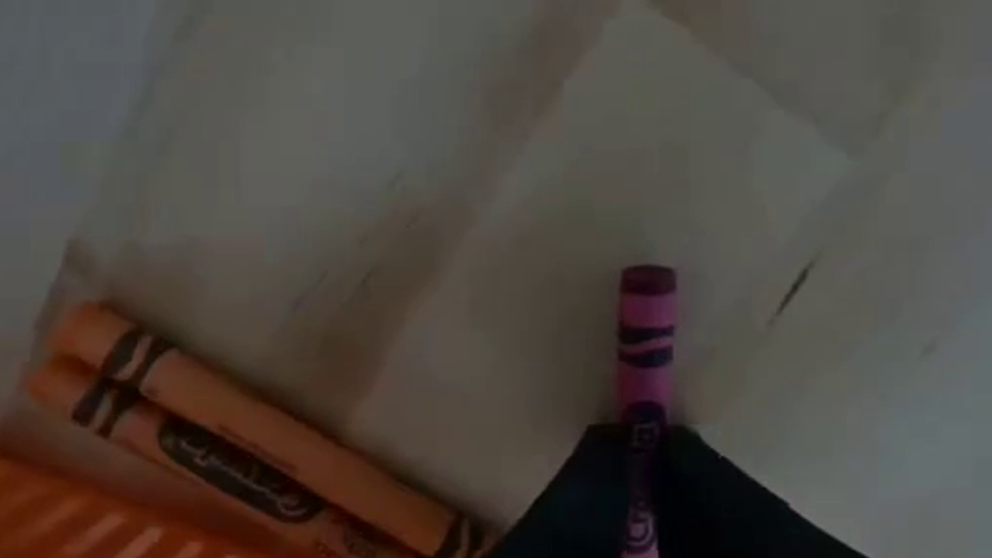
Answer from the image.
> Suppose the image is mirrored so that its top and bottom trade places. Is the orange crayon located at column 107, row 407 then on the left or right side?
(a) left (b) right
a
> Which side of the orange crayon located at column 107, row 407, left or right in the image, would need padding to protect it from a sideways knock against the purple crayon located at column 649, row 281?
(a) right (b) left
a
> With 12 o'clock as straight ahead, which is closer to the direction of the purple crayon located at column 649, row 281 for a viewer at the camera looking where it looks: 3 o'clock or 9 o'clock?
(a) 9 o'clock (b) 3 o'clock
b
